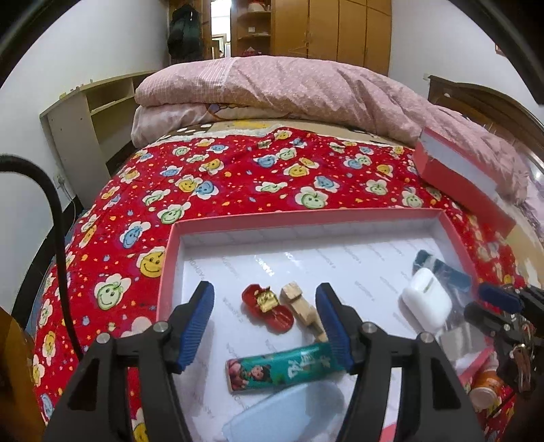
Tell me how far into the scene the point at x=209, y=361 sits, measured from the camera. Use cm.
11.8

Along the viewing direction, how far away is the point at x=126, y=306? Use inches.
5.2

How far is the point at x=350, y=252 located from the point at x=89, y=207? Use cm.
151.8

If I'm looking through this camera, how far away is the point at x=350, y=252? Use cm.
17.6

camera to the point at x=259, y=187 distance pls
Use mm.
256

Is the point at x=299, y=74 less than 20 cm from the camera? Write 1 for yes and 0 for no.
0

